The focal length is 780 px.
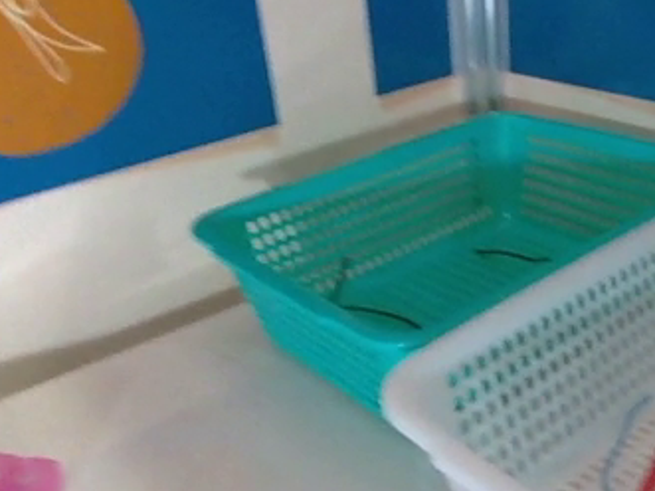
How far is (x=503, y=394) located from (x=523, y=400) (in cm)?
1.7

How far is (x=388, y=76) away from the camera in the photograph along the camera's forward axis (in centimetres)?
77.0

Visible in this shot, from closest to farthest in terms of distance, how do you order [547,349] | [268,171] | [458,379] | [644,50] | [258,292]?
[458,379] < [547,349] < [258,292] < [644,50] < [268,171]

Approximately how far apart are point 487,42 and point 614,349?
428mm

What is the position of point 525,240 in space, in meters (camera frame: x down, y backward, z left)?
(-0.005, -0.712, -0.185)

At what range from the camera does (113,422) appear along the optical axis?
560 mm

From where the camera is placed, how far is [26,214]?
0.635 meters

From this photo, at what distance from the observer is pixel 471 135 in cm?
72.4

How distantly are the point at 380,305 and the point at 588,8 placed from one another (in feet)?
1.071

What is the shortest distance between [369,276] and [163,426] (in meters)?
0.221

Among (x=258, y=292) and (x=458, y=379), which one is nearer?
(x=458, y=379)

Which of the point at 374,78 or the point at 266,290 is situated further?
the point at 374,78

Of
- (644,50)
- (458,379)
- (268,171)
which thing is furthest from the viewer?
(268,171)

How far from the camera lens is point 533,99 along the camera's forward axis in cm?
78.3

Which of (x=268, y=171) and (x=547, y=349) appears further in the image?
(x=268, y=171)

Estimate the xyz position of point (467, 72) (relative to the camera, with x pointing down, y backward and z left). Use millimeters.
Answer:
(-181, -810, -148)

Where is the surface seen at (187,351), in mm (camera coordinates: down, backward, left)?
(85, -636, 111)

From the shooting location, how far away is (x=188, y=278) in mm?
724

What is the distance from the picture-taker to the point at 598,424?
455 mm

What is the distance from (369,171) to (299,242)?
0.088 metres

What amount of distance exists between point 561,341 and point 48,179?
1.368 ft

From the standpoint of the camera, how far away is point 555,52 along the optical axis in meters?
0.735

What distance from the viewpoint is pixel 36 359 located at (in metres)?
0.674
